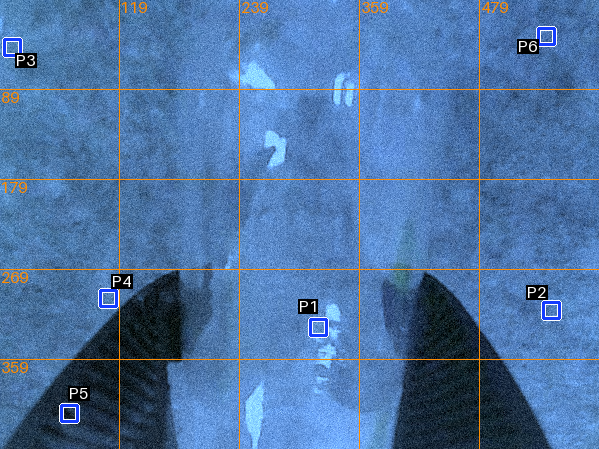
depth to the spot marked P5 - 9 centimeters
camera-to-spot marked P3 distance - 12 centimeters
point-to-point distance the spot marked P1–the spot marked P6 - 8 centimeters
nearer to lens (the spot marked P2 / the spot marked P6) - the spot marked P6
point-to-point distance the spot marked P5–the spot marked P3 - 7 centimeters
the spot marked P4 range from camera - 15 centimeters
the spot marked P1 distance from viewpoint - 14 centimeters
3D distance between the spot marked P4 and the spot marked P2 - 11 centimeters
